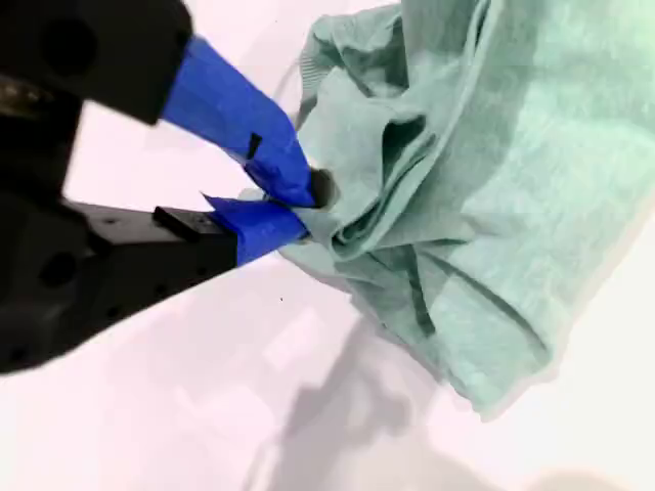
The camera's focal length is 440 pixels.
> Let me know the depth of the point at (298, 31). (in cm)
It's about 21.5 cm away.
> How far off is the point at (230, 54) from whoever took this picture, in cm?
It's about 24.6 cm away.
> What's the straight distance from the point at (298, 31) over to the point at (230, 54), in cm?
It's about 5.1 cm.
